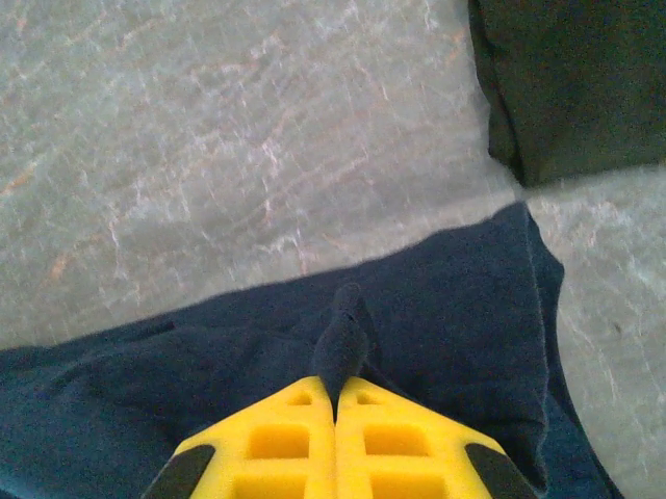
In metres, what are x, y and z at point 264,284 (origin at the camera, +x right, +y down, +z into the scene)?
(-0.050, 0.026, 0.282)

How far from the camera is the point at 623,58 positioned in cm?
20.6

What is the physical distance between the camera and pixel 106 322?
12.40 inches

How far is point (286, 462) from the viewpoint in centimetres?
6.2

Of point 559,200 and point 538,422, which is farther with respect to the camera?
point 559,200

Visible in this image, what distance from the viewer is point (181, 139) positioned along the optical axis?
322 millimetres

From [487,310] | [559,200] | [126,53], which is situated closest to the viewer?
[487,310]

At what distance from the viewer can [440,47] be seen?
0.897 ft

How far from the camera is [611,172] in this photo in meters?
0.233

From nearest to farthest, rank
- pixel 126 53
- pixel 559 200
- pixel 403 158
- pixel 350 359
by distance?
pixel 350 359, pixel 559 200, pixel 403 158, pixel 126 53

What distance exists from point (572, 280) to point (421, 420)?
19.9 centimetres

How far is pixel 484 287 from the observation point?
0.208m

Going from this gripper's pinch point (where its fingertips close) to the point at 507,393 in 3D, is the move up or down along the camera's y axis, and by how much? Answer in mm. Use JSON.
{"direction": "down", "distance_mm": 29}

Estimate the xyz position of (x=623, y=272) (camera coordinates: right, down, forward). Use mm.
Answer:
(159, 15, 223)

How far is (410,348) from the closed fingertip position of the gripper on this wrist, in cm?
12.3

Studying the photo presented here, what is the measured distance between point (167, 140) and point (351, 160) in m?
0.156

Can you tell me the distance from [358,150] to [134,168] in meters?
0.187

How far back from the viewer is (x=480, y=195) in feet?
0.825

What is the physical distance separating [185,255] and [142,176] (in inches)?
3.17

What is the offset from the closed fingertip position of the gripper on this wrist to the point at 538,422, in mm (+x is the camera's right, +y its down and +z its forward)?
(84, 39, 76)

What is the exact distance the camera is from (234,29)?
0.324 m

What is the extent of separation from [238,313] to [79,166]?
0.207 metres

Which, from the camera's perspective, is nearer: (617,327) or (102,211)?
(617,327)

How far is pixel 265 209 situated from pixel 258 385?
12.7cm

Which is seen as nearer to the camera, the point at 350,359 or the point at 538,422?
the point at 350,359

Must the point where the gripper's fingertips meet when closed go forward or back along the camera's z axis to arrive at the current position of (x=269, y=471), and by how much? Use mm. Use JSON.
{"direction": "back", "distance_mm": 34}

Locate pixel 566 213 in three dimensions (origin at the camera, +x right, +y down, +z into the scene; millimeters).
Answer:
(134, -19, 236)
